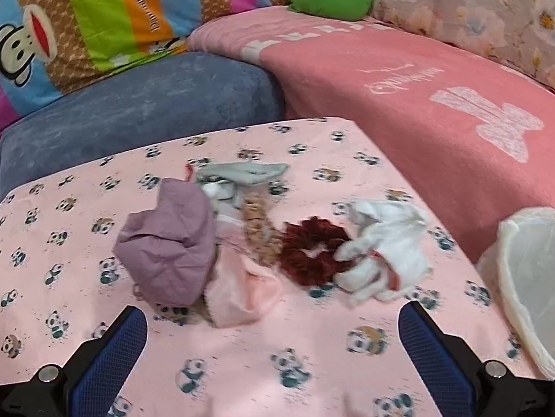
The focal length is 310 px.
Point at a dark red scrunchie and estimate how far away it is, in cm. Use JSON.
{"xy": [317, 235], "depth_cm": 30.7}
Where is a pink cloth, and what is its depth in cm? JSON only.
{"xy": [488, 145], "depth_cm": 38.9}
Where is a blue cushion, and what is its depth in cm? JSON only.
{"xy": [181, 95], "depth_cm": 64.6}
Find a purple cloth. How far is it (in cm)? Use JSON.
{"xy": [167, 244], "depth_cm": 23.0}
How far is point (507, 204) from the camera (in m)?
0.37
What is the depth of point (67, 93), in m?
0.71
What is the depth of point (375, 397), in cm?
21.2
